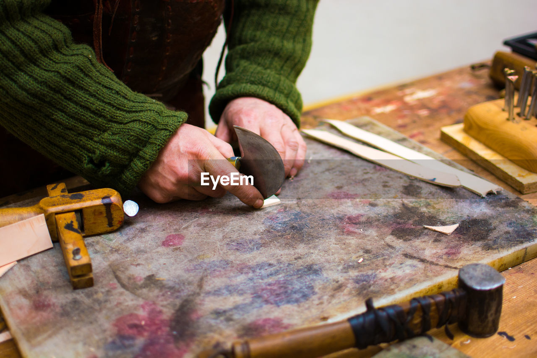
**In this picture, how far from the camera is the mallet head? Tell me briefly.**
Looks like 23.8 inches.

